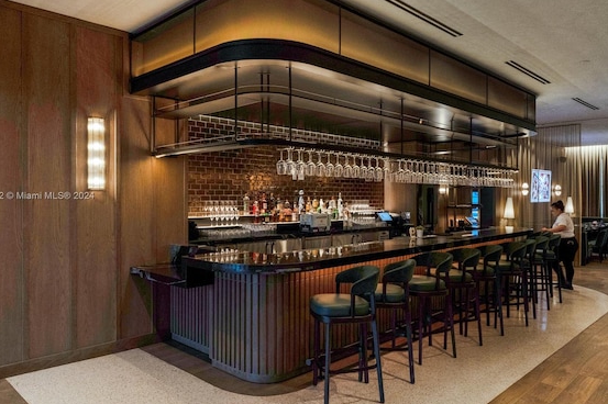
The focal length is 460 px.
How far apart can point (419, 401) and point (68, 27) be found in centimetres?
474

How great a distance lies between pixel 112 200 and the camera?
496 centimetres

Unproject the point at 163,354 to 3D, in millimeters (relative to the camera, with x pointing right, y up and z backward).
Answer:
(-1460, -1579, -4833)

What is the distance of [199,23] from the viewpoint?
14.4 feet

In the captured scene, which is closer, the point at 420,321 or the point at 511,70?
the point at 420,321

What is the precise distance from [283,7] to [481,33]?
244cm

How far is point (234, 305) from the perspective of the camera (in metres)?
4.17

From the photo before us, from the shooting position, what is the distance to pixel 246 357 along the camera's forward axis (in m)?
4.07

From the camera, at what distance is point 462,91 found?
6.16 metres

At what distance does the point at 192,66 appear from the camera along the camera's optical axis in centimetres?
433

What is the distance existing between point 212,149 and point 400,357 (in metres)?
2.77

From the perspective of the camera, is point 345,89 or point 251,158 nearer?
point 345,89

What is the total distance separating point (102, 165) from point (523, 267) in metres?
5.25

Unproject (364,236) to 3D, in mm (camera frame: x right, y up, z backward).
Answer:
(1043, -596, -7996)

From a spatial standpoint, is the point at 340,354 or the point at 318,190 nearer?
the point at 340,354

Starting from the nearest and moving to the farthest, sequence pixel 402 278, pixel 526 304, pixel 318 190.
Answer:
pixel 402 278 < pixel 526 304 < pixel 318 190

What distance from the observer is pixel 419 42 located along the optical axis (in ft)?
17.5

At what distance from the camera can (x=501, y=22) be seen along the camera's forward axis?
476cm

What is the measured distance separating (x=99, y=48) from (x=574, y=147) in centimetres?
1101

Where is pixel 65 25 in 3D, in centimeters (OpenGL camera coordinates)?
(-238, 176, -461)

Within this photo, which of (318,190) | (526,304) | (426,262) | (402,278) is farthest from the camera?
(318,190)

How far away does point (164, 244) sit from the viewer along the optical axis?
5403mm

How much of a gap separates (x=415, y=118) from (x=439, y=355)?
10.0 ft
